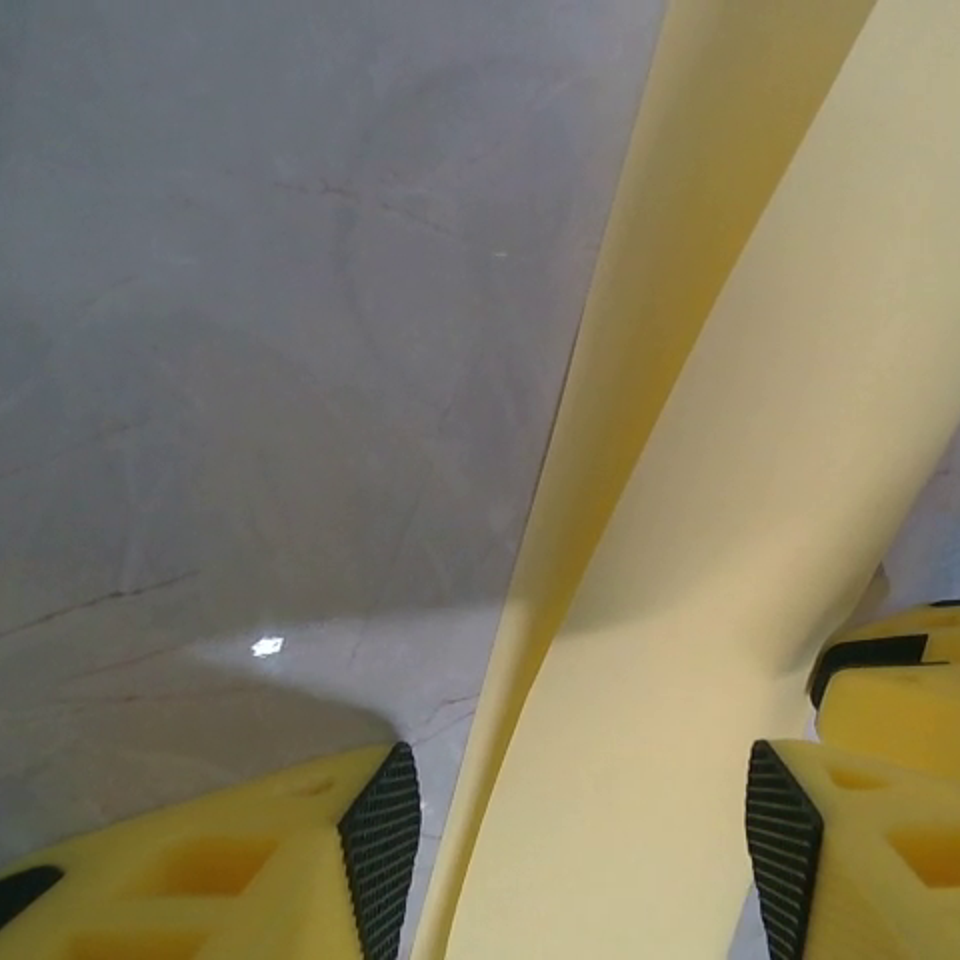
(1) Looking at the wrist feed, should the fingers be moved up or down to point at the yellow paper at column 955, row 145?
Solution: Up.
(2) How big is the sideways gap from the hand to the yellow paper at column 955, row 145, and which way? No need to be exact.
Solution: 0.06 m right.
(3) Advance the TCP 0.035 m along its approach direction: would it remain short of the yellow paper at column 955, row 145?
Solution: Yes.
